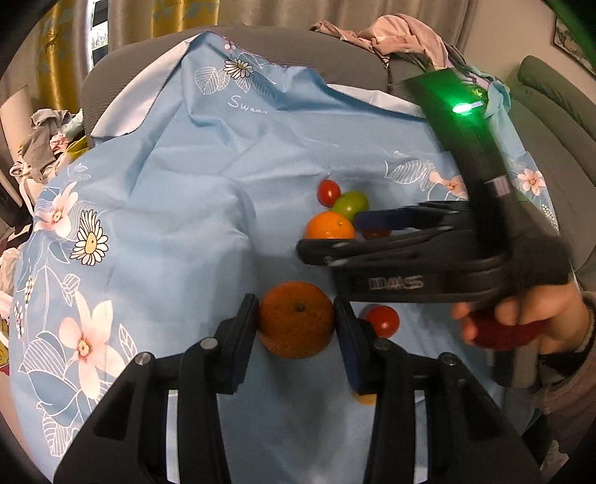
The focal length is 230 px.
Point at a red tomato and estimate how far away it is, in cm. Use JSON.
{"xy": [327, 192], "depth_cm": 23.9}
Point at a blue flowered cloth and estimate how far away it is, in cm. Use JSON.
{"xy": [185, 214], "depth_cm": 18.4}
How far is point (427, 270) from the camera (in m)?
0.08
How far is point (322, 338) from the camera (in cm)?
10.3
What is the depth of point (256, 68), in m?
0.32
